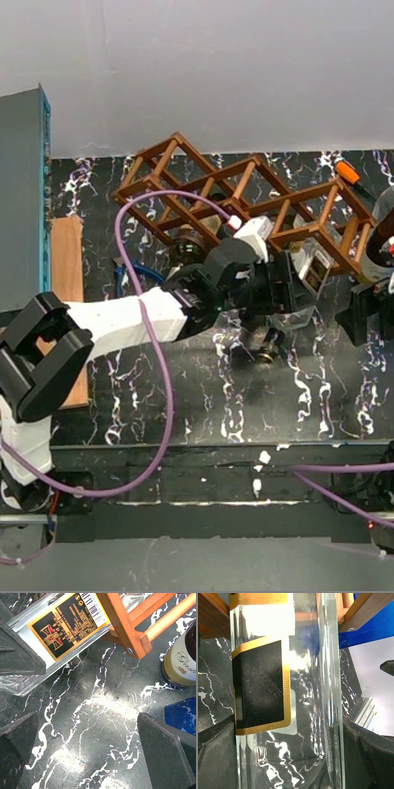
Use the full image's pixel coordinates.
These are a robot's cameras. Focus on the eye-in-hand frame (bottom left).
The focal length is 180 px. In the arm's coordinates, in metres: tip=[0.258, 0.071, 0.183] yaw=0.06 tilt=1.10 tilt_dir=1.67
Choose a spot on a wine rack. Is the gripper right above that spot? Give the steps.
Wine rack: pixel (120, 625)
Going straight down, the gripper lands at: (95, 724)
Offset right in the image ≈ 0.031 m
Offset up in the image ≈ 0.076 m
Image right, in the arm's axes = (cos(yaw), sin(yaw)) = (cos(0.06), sin(0.06)) = (0.998, 0.060)
Image up, in the arm's axes = (-sin(yaw), cos(yaw)) = (-0.060, 0.998)
Move = offset right × image right + offset up × image up = 0.031 × (0.998, 0.060) + 0.076 × (-0.060, 0.998) = (0.026, 0.078) m
Target = tip + move = (0.258, 0.071) + (0.026, 0.078) = (0.284, 0.149) m
Distance to move = √(0.026² + 0.078²) = 0.082 m
Lined up (within 0.02 m)? 0.082 ≥ 0.02, so no
